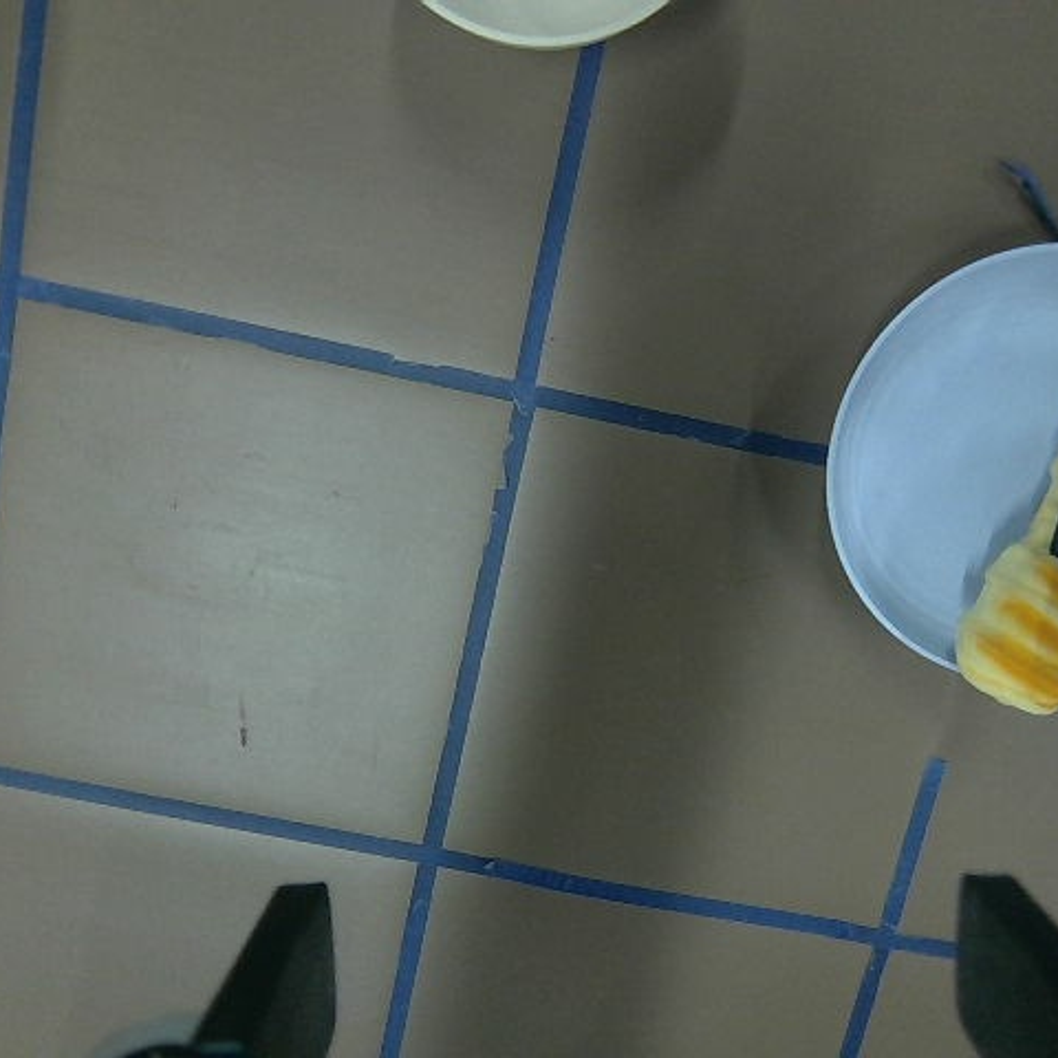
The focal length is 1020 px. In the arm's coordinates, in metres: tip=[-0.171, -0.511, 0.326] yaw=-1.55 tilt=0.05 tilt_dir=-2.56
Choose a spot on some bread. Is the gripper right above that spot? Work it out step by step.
Bread: at (1045, 618)
Spot straight below the gripper: (572, 547)
Error right in the image ≈ 0.200 m
Error up in the image ≈ -0.026 m
Image right, in the arm's axes = (cos(yaw), sin(yaw)) = (cos(-1.55), sin(-1.55)) = (0.021, -1.000)
Image up, in the arm's axes = (-sin(yaw), cos(yaw)) = (1.000, 0.021)
Move = error right × image right + error up × image up = 0.200 × (0.021, -1.000) + (-0.026) × (1.000, 0.021) = (-0.022, -0.201) m
New position = tip + move = (-0.171, -0.511) + (-0.022, -0.201) = (-0.193, -0.712) m
Length of the move = √((-0.022)² + (-0.201)²) = 0.202 m
Lined up (within 0.02 m)? 0.202 ≥ 0.02, so no
